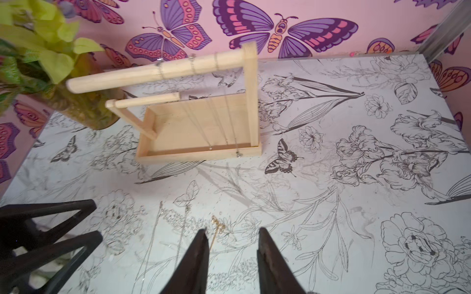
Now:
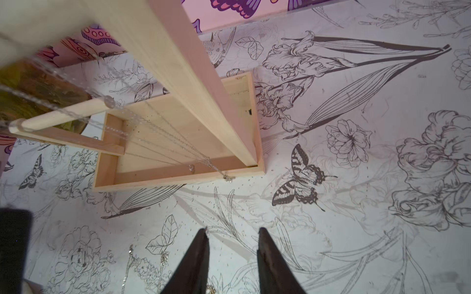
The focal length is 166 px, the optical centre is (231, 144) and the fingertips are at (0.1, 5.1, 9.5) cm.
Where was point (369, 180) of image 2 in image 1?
[321, 160]
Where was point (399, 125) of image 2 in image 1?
[338, 131]
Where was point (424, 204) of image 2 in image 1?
[348, 173]
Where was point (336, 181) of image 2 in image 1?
[303, 160]
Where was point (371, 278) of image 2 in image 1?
[320, 212]
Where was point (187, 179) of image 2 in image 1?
[212, 153]
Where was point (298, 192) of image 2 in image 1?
[281, 166]
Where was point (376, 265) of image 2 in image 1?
[323, 205]
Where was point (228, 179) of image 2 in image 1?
[238, 155]
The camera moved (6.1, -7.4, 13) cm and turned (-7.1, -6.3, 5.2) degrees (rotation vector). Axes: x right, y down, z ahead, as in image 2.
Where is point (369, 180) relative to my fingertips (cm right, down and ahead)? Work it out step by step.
Match in image 1: (321, 160)
Lens distortion: small
Without the rotation = (321, 160) rotated by (7.1, 6.3, -5.2) degrees = (346, 130)
Parallax in y = 130 − 180 = -50 px
Pixels from centre = 130 − 144 = -14 px
Depth = (focal length × move down − pixels from centre × move ahead) / parallax = (166 × (-7.4) − (-14) × 13) / (-50) = (-1228.4 − (-182)) / (-50) = -1046.4 / (-50) = 20.9 cm
Right of the camera ≈ 17.4 cm
Down from the camera ≈ 4.4 cm
From the fingertips = (right, down, depth) − fingertips = (17.4, 4.4, 20.9) − (0.1, 5.1, 9.5) = (17.3, -0.7, 11.4) cm
Is that point where the fingertips would close? no
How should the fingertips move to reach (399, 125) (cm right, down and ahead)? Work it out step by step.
Match in image 1: (338, 131)
Lens distortion: small
Without the rotation = (338, 131) rotated by (7.1, 6.3, -5.2) degrees = (366, 96)
Parallax in x = 366 − 399 = -33 px
Pixels from centre = 366 − 231 = 135 px
Depth = (focal length × move right − pixels from centre × move ahead) / parallax = (166 × 6.1 − 135 × 13) / (-33) = (1012.6 − 1755) / (-33) = -742.4 / (-33) = 22.5 cm
Right of the camera ≈ 23.0 cm
Down from the camera ≈ -2.4 cm
From the fingertips = (right, down, depth) − fingertips = (23.0, -2.4, 22.5) − (0.1, 5.1, 9.5) = (22.9, -7.5, 13.0) cm
Is that point where the fingertips would close? no
